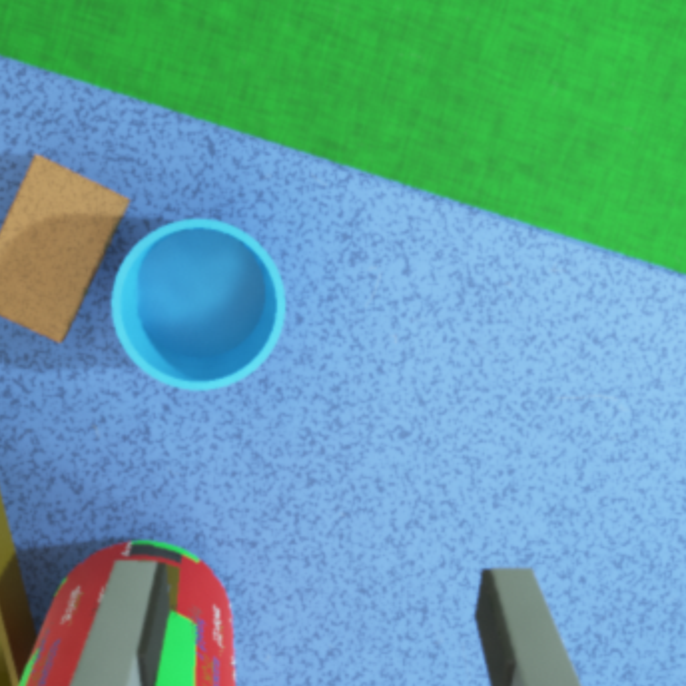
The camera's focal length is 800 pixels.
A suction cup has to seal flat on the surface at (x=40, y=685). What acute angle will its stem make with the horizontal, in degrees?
1°

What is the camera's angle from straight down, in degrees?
14°

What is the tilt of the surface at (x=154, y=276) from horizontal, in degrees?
0°

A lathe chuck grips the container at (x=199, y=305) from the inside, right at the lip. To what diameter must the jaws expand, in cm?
5 centimeters

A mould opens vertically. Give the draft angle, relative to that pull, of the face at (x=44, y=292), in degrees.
90°

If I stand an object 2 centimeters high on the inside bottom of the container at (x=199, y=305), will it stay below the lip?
yes

